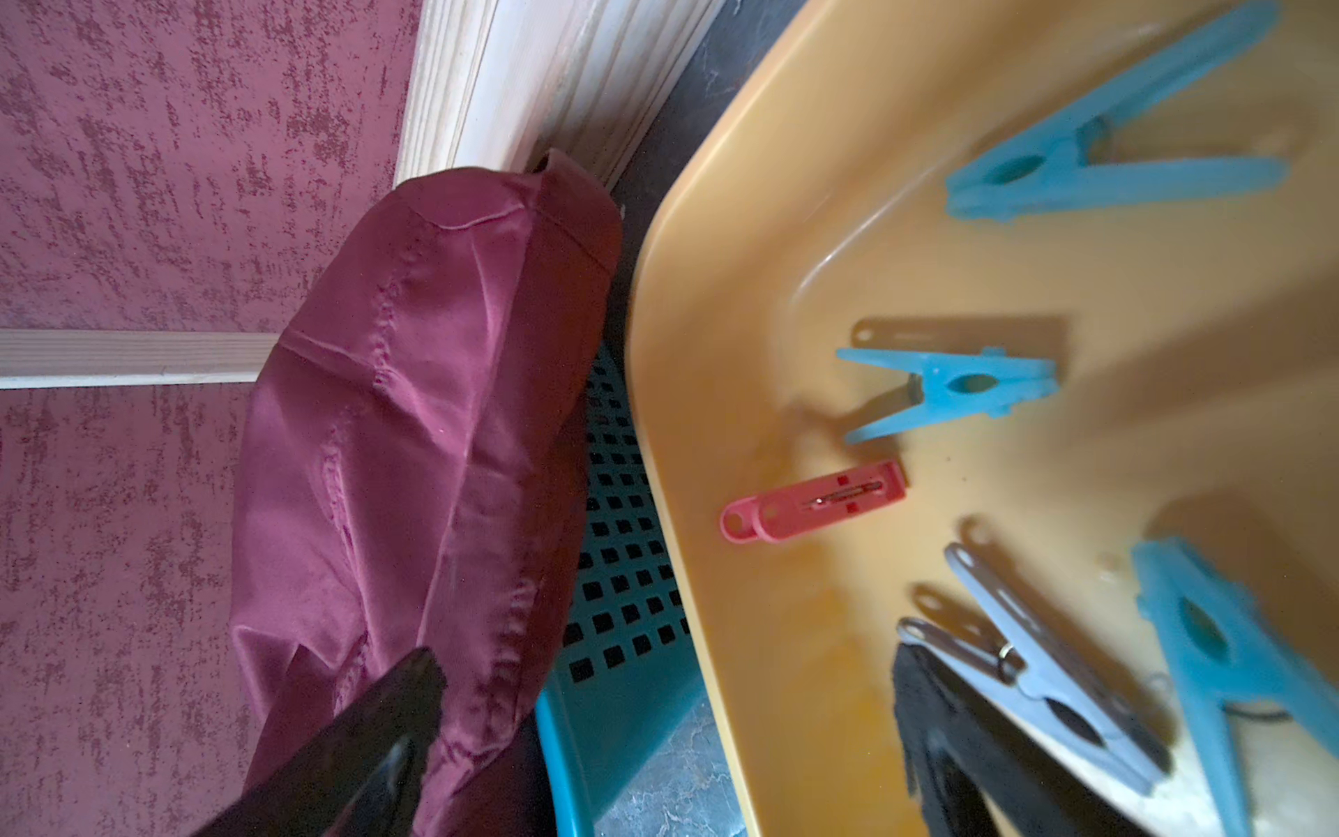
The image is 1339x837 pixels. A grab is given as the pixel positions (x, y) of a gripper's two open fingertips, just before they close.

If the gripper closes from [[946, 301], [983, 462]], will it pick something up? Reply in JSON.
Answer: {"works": true}

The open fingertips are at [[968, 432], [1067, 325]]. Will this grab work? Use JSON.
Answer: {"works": false, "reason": "slips"}

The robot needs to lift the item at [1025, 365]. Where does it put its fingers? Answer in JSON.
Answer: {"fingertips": [[929, 299], [983, 466]]}

